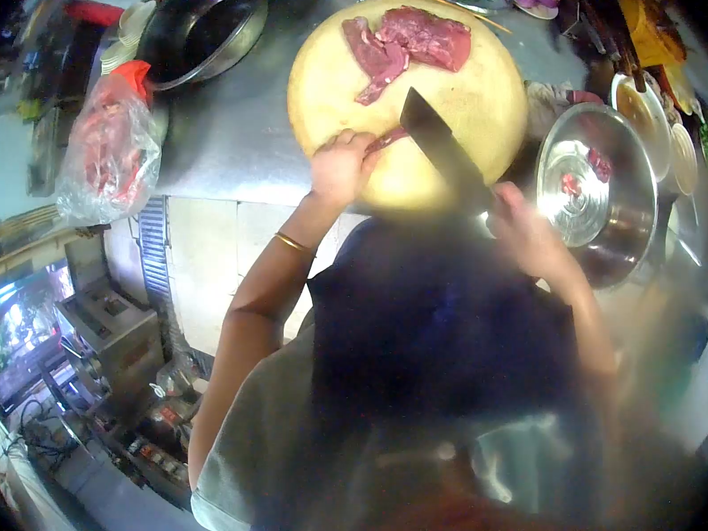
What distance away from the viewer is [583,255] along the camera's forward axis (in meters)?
0.35

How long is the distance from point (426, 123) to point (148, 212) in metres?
2.02

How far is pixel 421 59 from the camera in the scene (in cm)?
33.5

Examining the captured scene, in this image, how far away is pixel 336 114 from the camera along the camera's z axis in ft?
1.33

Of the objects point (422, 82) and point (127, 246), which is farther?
point (127, 246)

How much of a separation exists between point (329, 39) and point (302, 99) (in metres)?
0.14

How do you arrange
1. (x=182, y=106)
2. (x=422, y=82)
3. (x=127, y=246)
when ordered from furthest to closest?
(x=127, y=246) > (x=182, y=106) > (x=422, y=82)

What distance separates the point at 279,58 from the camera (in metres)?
0.47

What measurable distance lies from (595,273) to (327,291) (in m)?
0.48

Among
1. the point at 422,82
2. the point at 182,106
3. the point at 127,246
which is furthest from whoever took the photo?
the point at 127,246

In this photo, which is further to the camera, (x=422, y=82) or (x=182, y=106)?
(x=182, y=106)

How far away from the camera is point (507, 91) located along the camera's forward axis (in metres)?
0.33

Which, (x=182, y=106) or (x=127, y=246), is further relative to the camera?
(x=127, y=246)

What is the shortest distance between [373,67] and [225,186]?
39.8 centimetres

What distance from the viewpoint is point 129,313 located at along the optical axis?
4.829ft

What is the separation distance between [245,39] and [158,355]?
2.10 metres

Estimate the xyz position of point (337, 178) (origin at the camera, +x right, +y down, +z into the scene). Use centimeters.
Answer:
(-2.3, -12.1, 36.8)

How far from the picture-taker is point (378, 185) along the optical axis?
0.42m

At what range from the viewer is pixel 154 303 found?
1.61 m

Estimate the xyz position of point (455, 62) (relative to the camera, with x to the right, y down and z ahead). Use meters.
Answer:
(0.166, -0.322, 0.326)

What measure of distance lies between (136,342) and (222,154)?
1.73m

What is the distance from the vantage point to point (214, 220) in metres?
1.42

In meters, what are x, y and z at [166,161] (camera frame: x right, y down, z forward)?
(-0.514, -0.287, 0.583)
